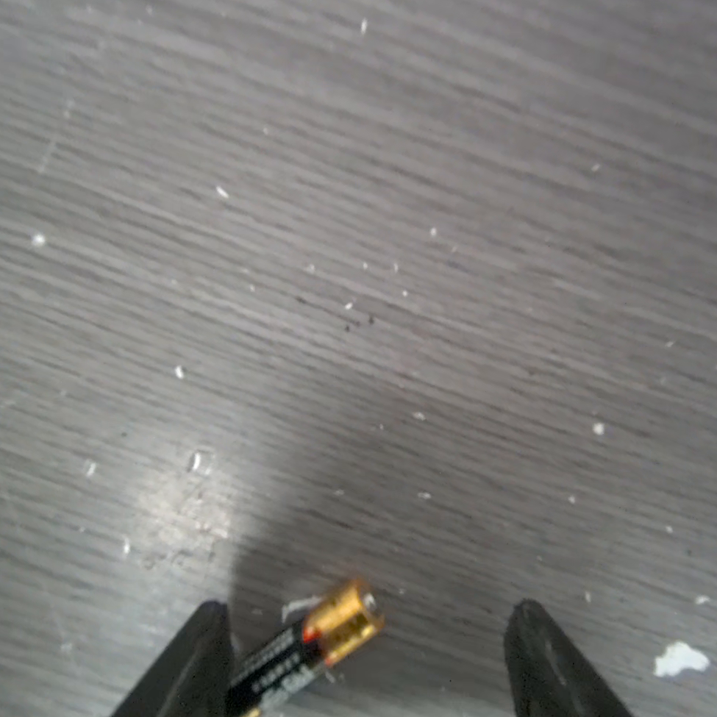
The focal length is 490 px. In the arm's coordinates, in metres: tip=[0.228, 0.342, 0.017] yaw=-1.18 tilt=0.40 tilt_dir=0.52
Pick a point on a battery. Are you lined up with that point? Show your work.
Battery: at (301, 653)
Going straight down, the gripper lands at: (366, 624)
Error right in the image ≈ -0.012 m
Error up in the image ≈ -0.005 m
Image right, in the arm's axes = (cos(yaw), sin(yaw)) = (cos(-1.18), sin(-1.18)) = (0.381, -0.925)
Image up, in the arm's axes = (-sin(yaw), cos(yaw)) = (0.925, 0.381)
Move = error right × image right + error up × image up = -0.012 × (0.381, -0.925) + (-0.005) × (0.925, 0.381) = (-0.009, 0.009) m
Goal = tip + move = (0.228, 0.342) + (-0.009, 0.009) = (0.219, 0.351) m
Length of the move = √((-0.009)² + 0.009²) = 0.013 m
Lined up (within 0.02 m)? 0.013 < 0.02, so yes
